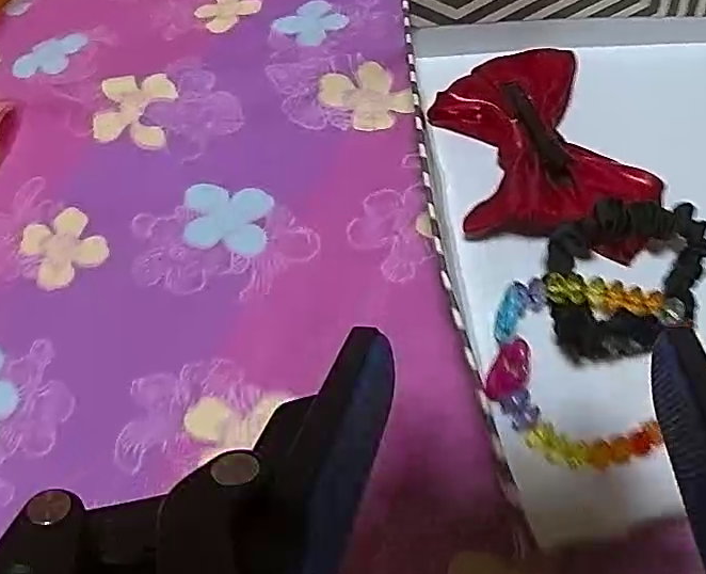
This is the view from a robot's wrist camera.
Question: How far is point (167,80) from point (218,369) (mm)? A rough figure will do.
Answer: 138mm.

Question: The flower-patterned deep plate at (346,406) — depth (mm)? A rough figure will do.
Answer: I can't find the flower-patterned deep plate in this picture.

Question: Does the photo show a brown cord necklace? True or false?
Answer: False.

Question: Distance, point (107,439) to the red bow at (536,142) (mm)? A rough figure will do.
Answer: 188mm.

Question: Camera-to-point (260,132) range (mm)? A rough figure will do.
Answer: 273mm.

